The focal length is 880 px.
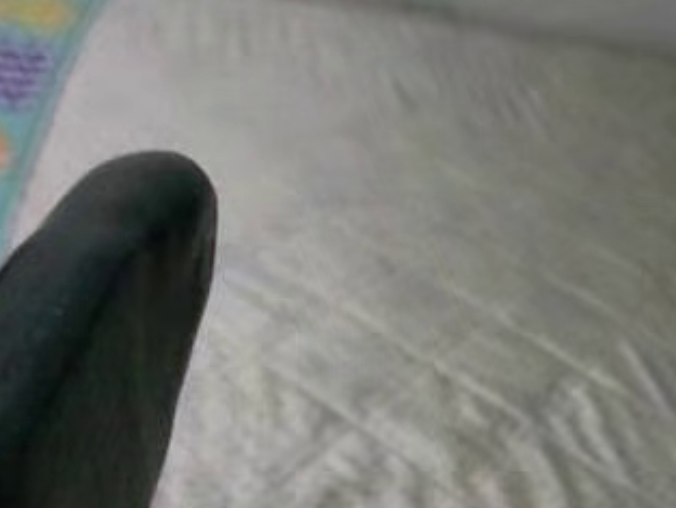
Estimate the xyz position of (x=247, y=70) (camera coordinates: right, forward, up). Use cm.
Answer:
(-11.0, 107.9, 22.7)

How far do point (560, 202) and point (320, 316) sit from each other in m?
0.361

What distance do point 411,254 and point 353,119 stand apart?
255 mm

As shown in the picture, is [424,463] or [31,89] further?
[31,89]

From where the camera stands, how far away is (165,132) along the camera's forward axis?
92.3cm

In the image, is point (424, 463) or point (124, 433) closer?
point (124, 433)

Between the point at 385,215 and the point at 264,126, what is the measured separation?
0.622ft

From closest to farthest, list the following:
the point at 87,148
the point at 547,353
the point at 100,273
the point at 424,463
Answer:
the point at 100,273 → the point at 424,463 → the point at 547,353 → the point at 87,148

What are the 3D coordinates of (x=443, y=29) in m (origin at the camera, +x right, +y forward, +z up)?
(0.164, 1.328, 0.349)

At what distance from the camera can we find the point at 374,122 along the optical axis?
1033mm

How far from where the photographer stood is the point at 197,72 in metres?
1.048

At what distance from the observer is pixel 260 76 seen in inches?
42.11

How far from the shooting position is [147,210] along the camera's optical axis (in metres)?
0.087

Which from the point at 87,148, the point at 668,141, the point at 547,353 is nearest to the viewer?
the point at 547,353

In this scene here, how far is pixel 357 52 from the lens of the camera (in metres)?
1.184

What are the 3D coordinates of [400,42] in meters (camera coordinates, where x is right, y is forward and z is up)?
(0.091, 1.250, 0.308)

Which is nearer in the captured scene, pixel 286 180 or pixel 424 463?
pixel 424 463

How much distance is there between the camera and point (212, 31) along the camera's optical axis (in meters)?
1.147

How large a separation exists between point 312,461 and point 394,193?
364 millimetres

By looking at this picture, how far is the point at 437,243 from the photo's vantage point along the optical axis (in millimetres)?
853

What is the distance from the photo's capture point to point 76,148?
0.871 m

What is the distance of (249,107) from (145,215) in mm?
936
